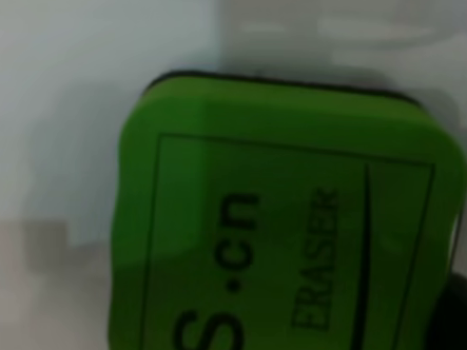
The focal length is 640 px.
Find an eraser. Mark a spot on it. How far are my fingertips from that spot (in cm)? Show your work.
Where the fingertips would meet: pixel (198, 307), depth ≈ 12.0 cm
Eraser: pixel (289, 263), depth ≈ 11.9 cm
Forward = object depth - fingertip depth = 11.9 - 12.0 = -0.1 cm
Right of the fingertips ≈ 1.7 cm
Down from the fingertips ≈ -0.9 cm
Total distance = √(forward² + right² + down²) = √((-0.1)² + 1.7² + (-0.9)²) = 1.9 cm
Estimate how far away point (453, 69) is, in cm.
13.9
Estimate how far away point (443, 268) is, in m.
0.116
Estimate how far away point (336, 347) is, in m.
0.123
